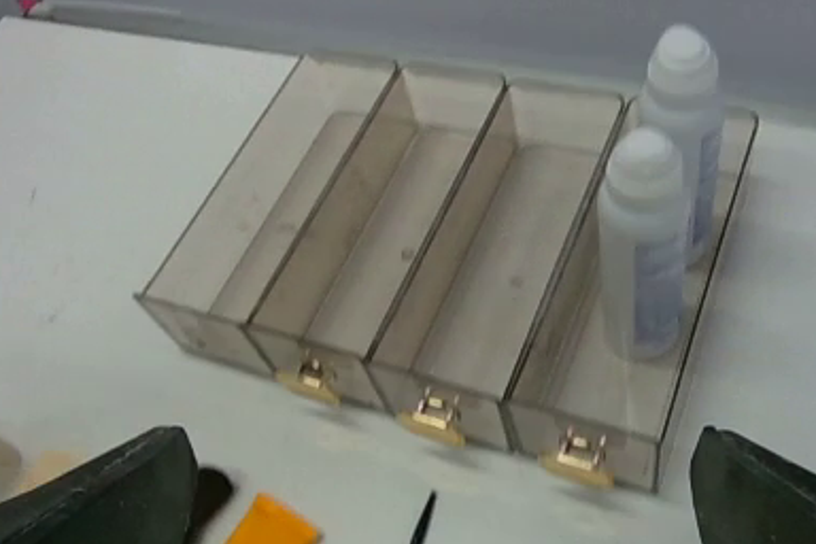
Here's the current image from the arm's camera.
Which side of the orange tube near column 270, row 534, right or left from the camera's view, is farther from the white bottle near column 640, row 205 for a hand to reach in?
left

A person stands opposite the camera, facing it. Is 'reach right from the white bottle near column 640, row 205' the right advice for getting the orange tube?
yes

